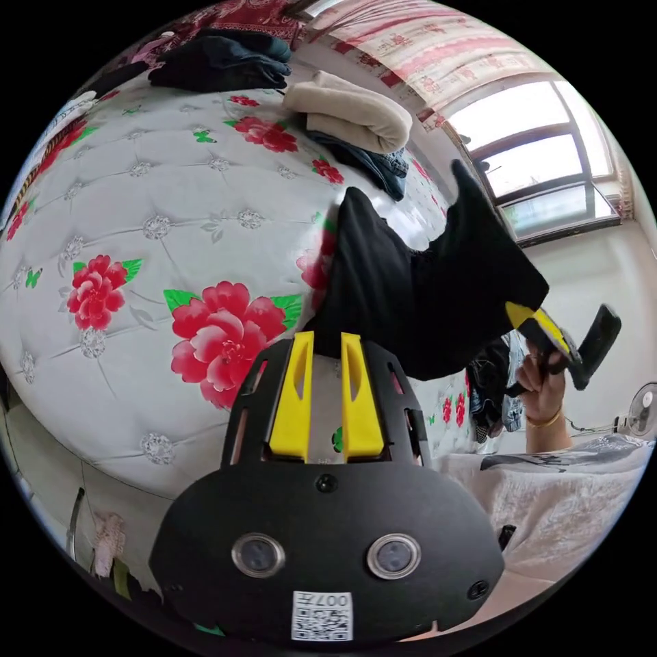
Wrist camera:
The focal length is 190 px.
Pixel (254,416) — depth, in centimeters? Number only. 6.9
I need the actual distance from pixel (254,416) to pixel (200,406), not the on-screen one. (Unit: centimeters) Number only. 12.7
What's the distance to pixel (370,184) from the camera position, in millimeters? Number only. 422
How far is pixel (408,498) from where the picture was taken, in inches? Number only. 1.6
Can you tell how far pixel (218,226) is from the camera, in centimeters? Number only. 18.4
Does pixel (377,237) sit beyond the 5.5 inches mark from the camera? Yes
